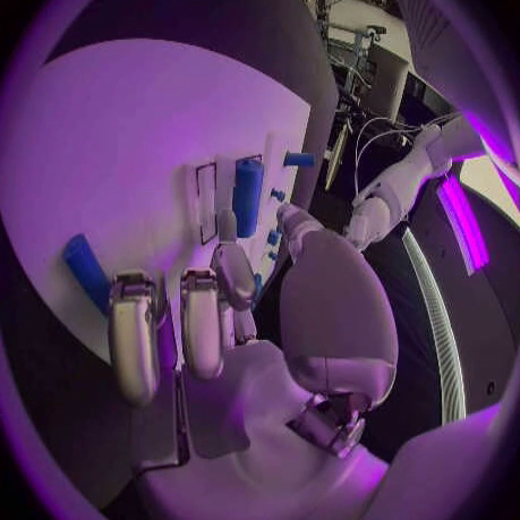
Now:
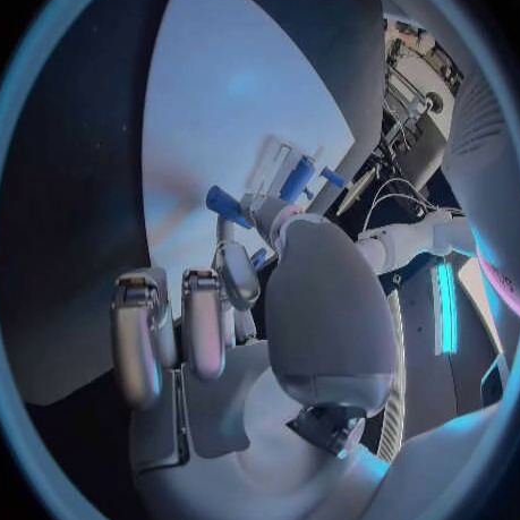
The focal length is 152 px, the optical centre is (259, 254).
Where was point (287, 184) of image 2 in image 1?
[235, 203]
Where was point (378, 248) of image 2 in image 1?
[379, 205]
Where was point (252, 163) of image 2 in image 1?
[176, 213]
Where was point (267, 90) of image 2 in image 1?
[142, 119]
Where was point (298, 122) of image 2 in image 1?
[216, 125]
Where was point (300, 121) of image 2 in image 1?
[219, 122]
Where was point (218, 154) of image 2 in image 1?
[124, 236]
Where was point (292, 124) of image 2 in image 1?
[208, 132]
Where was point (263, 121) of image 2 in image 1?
[160, 159]
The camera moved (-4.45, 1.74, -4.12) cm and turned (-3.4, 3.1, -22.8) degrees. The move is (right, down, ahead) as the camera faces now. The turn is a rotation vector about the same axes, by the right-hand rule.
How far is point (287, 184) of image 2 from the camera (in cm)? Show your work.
In image 1: (235, 203)
Lens distortion: too large to triangulate
Depth by eye: about 17.6 cm
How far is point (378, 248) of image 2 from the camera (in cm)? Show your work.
In image 1: (379, 205)
Lens distortion: too large to triangulate
Depth by eye: about 33.1 cm
